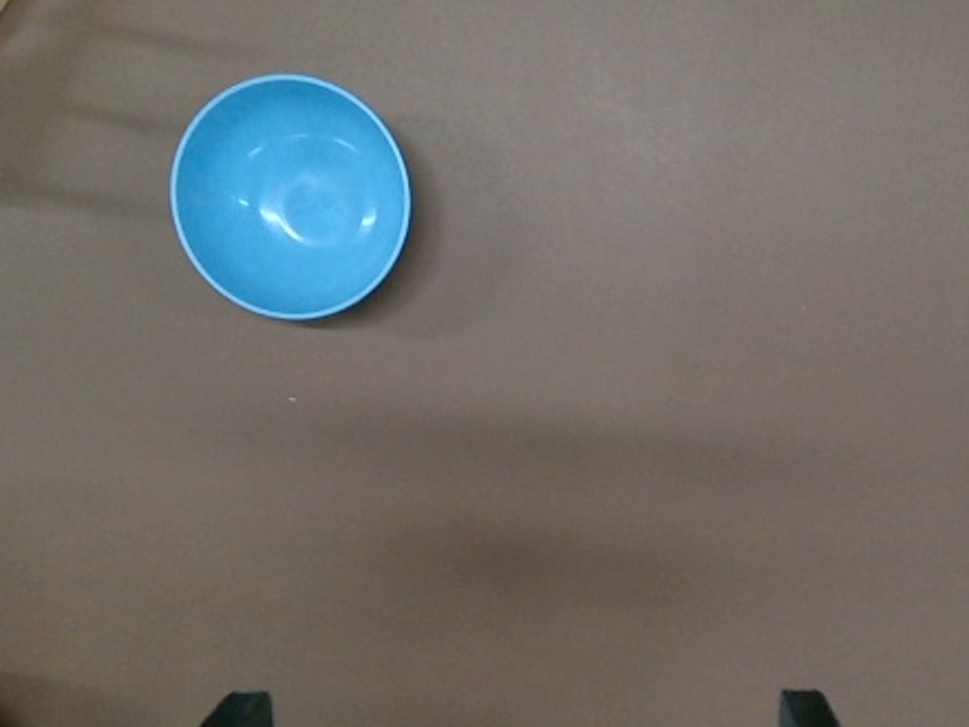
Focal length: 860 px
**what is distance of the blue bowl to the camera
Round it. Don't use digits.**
fifty-one centimetres

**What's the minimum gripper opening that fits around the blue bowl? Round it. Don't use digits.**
thirteen centimetres

